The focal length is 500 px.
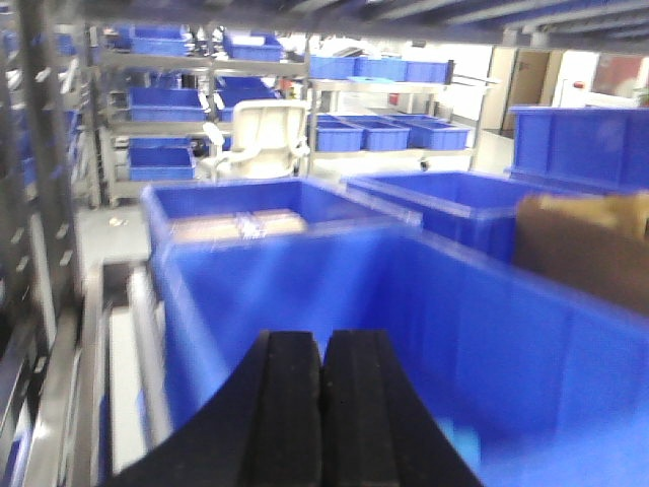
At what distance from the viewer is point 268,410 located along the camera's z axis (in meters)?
0.09

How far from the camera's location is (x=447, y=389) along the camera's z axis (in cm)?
58.6

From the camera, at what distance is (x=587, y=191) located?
3.612ft

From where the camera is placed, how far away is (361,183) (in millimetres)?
1056

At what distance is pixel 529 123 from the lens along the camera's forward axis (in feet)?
3.98

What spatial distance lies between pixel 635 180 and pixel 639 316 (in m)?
0.57

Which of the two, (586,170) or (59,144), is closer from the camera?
(59,144)

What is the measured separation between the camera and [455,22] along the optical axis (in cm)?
102.0

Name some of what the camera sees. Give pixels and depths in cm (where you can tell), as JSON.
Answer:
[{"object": "narrow pale channel", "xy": [121, 375]}, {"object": "large blue bin", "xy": [426, 303], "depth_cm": 62.7}, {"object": "brown cardboard box", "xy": [588, 245], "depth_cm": 62.5}]

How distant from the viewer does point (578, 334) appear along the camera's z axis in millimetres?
432

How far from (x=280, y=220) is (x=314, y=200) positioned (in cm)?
8.5

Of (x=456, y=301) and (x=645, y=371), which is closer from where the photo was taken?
(x=645, y=371)

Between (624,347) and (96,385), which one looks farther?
(96,385)

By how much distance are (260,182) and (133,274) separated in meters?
0.31

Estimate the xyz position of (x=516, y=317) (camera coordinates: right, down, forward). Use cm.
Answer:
(20.0, 9.5, 49.1)

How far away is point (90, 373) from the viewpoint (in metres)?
0.67

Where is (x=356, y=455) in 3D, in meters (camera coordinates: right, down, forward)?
(0.007, 0.036, 0.077)

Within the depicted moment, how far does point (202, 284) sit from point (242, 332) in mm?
83
